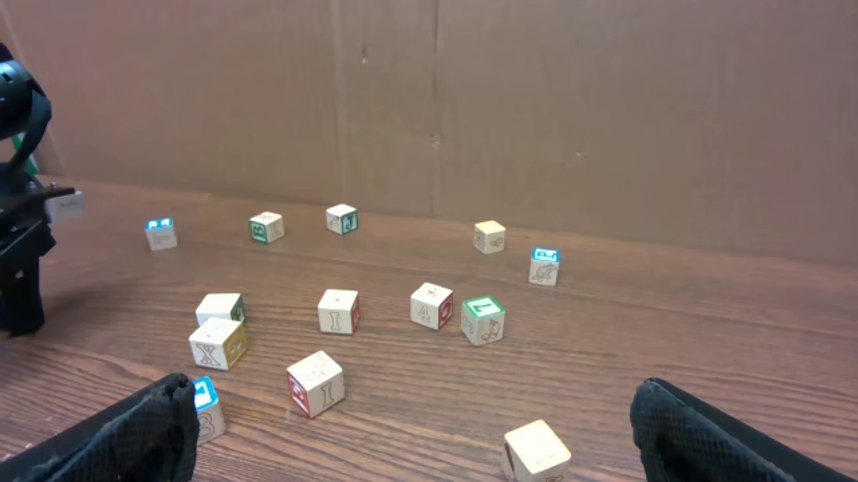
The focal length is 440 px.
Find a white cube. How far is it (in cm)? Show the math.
Pixel: (317, 386)
Edge pixels: (292, 398), (340, 368)
Span in pixels = sqrt((340 - 292)^2 + (398 - 368)^2) = 57 px
Physical span: about 4.1 cm
Distance = focal length * physical span / span in pixels = 440 * 4.1 / 57 = 31.6 cm
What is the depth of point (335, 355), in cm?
37.7
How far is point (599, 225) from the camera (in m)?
0.589
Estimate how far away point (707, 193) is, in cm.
53.4
